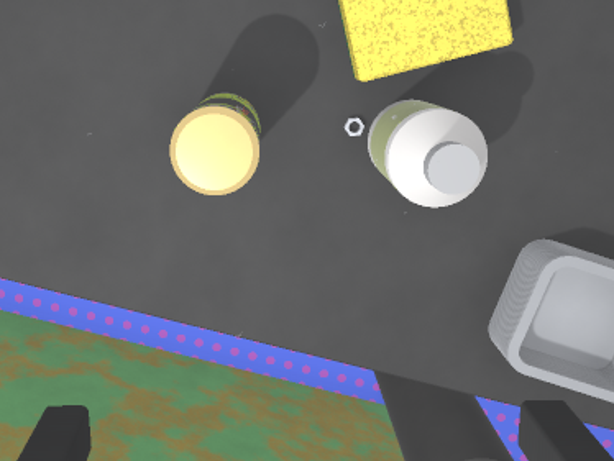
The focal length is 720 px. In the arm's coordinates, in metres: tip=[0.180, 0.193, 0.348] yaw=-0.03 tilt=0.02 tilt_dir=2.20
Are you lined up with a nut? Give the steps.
Nut: at (360, 128)
Where the gripper would land: (273, 161)
Offset right in the image ≈ 0.064 m
Offset up in the image ≈ 0.025 m
Image right, in the arm's axes = (cos(yaw), sin(yaw)) = (cos(-0.03), sin(-0.03)) = (1.000, -0.030)
Image up, in the arm's axes = (-sin(yaw), cos(yaw)) = (0.030, 1.000)
Move = offset right × image right + offset up × image up = 0.064 × (1.000, -0.030) + 0.025 × (0.030, 1.000) = (0.065, 0.023) m
Target = tip + move = (0.180, 0.193) + (0.065, 0.023) = (0.245, 0.216) m
Distance to move = √(0.065² + 0.023²) = 0.069 m
Lined up (within 0.02 m)? 0.069 ≥ 0.02, so no
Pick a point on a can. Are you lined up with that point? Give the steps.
Can: at (217, 145)
Where the gripper would land: (273, 161)
Offset right in the image ≈ -0.035 m
Offset up in the image ≈ 0.032 m
Image right, in the arm's axes = (cos(yaw), sin(yaw)) = (cos(-0.03), sin(-0.03)) = (1.000, -0.030)
Image up, in the arm's axes = (-sin(yaw), cos(yaw)) = (0.030, 1.000)
Move = offset right × image right + offset up × image up = -0.035 × (1.000, -0.030) + 0.032 × (0.030, 1.000) = (-0.034, 0.033) m
Target = tip + move = (0.180, 0.193) + (-0.034, 0.033) = (0.146, 0.226) m
Distance to move = √((-0.034)² + 0.033²) = 0.047 m
Lined up (within 0.02 m)? 0.047 ≥ 0.02, so no
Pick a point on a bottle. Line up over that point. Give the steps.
Bottle: at (427, 151)
Where the gripper would land: (273, 161)
Offset right in the image ≈ 0.091 m
Offset up in the image ≈ 0.023 m
Image right, in the arm's axes = (cos(yaw), sin(yaw)) = (cos(-0.03), sin(-0.03)) = (1.000, -0.030)
Image up, in the arm's axes = (-sin(yaw), cos(yaw)) = (0.030, 1.000)
Move = offset right × image right + offset up × image up = 0.091 × (1.000, -0.030) + 0.023 × (0.030, 1.000) = (0.092, 0.020) m
Target = tip + move = (0.180, 0.193) + (0.092, 0.020) = (0.272, 0.213) m
Distance to move = √(0.092² + 0.020²) = 0.094 m
Already lined up (within 0.02 m)? 0.094 ≥ 0.02, so no
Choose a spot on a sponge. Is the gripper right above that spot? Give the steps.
Sponge: at (424, 12)
Where the gripper would land: (273, 161)
Offset right in the image ≈ 0.104 m
Offset up in the image ≈ 0.107 m
Image right, in the arm's axes = (cos(yaw), sin(yaw)) = (cos(-0.03), sin(-0.03)) = (1.000, -0.030)
Image up, in the arm's axes = (-sin(yaw), cos(yaw)) = (0.030, 1.000)
Move = offset right × image right + offset up × image up = 0.104 × (1.000, -0.030) + 0.107 × (0.030, 1.000) = (0.107, 0.104) m
Target = tip + move = (0.180, 0.193) + (0.107, 0.104) = (0.287, 0.297) m
Distance to move = √(0.107² + 0.104²) = 0.149 m
Lined up (within 0.02 m)? 0.149 ≥ 0.02, so no
